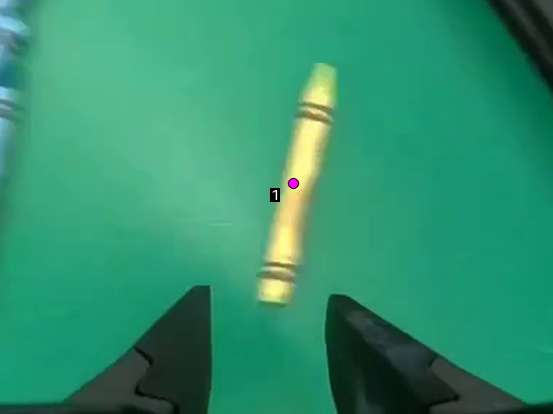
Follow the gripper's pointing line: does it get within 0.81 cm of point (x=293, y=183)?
no
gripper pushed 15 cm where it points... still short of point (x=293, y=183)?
no
